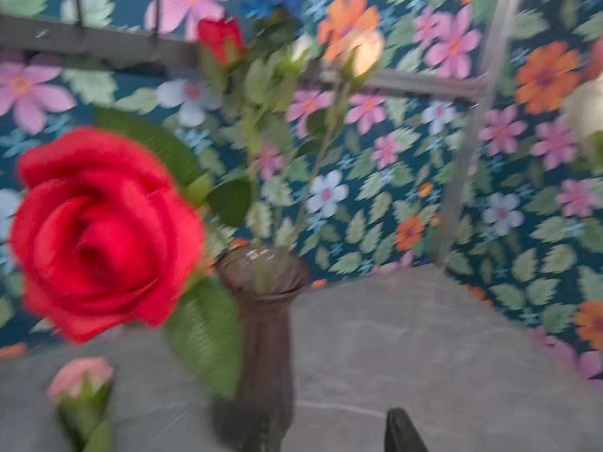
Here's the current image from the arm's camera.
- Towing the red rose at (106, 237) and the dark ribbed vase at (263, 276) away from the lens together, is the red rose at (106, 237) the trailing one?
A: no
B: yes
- B
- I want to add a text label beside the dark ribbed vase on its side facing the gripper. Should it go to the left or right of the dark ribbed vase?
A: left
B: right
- B
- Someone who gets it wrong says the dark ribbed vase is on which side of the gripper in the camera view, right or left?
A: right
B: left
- A
